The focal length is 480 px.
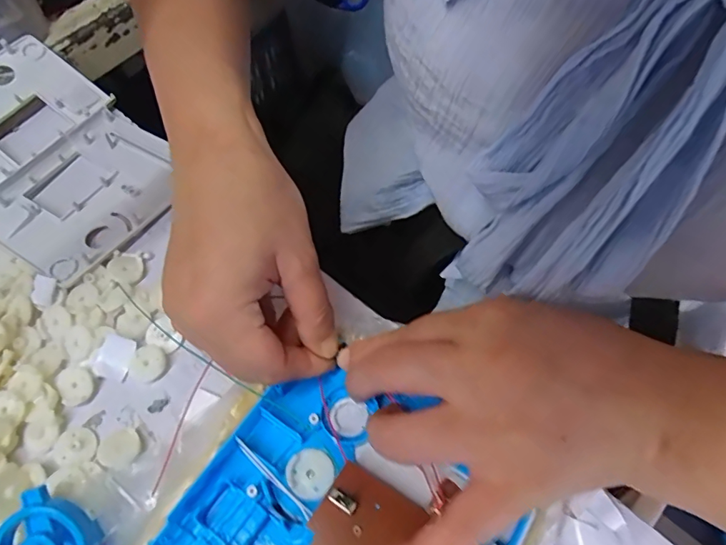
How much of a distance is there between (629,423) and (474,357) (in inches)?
2.42

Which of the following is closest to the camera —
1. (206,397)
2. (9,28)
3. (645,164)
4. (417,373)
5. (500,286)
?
(645,164)

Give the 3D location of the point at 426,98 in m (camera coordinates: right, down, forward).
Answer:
(0.031, -0.086, 0.243)

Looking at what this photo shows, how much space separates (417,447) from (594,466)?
6.7cm

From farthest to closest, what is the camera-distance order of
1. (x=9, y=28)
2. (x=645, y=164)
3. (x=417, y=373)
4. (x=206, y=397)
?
(x=9, y=28) → (x=206, y=397) → (x=417, y=373) → (x=645, y=164)

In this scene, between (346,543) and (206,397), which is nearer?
(346,543)

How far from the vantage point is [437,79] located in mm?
227

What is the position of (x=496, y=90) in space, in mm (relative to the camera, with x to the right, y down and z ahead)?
(56, -76, 209)

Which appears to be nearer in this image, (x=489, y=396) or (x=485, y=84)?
(x=489, y=396)

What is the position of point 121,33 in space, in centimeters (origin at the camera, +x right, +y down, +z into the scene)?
(-24.8, -24.4, 48.0)

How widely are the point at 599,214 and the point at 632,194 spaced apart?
1.4 centimetres

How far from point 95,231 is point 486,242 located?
0.281m

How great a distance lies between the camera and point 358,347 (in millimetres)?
241

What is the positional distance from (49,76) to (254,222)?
0.352m

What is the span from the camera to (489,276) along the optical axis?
0.791 ft

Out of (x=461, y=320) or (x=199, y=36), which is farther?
(x=199, y=36)

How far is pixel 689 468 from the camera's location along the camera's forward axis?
18.1cm

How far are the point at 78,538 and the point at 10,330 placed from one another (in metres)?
0.152

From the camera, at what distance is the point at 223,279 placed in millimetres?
197

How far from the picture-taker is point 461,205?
10.42 inches

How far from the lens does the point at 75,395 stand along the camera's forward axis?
28.1cm

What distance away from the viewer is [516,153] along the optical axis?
0.702 ft

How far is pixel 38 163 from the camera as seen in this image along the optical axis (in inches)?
14.44
